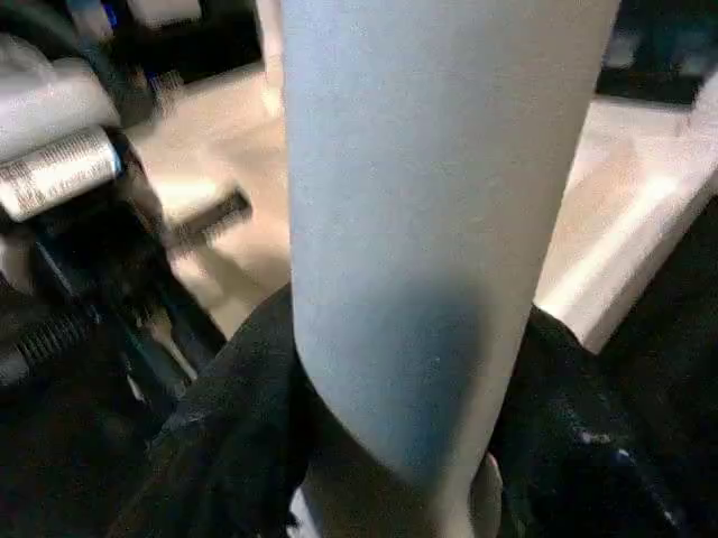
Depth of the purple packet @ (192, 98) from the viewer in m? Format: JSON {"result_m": null}
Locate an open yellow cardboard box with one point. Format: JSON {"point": null}
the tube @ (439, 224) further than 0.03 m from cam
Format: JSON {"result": true}
